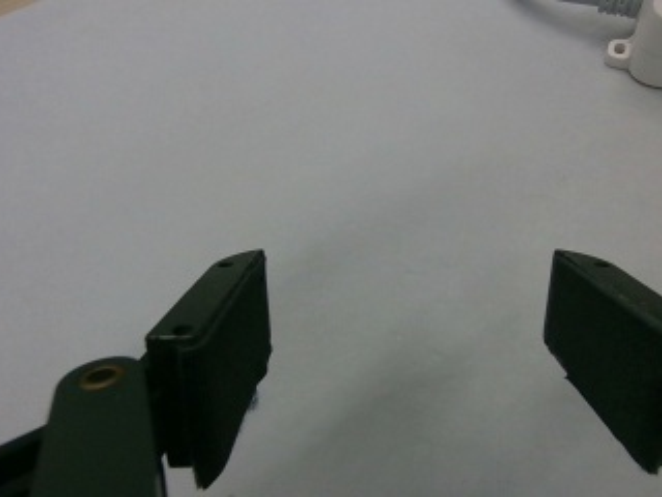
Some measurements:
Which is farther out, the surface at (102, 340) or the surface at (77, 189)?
The surface at (77, 189).
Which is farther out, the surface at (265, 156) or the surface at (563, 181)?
The surface at (265, 156).
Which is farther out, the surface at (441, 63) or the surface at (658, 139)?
The surface at (441, 63).
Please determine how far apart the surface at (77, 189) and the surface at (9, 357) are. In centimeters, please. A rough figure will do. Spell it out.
Seven centimetres.
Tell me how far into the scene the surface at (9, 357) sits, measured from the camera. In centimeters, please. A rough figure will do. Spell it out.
Sixteen centimetres.
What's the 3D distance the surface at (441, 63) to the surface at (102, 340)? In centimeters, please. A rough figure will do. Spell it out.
Eighteen centimetres.
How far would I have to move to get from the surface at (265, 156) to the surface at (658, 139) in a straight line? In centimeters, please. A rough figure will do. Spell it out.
Sixteen centimetres.
